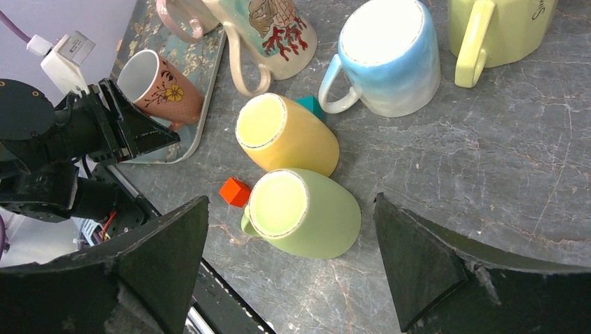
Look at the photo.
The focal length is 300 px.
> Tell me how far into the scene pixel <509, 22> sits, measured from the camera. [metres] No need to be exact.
0.24 metres
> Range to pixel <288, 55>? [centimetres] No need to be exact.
38 centimetres
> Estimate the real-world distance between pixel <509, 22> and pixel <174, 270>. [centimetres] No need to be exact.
30 centimetres
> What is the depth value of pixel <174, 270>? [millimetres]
106 millimetres
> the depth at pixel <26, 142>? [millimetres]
264 millimetres
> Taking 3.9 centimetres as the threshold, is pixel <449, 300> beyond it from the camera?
yes
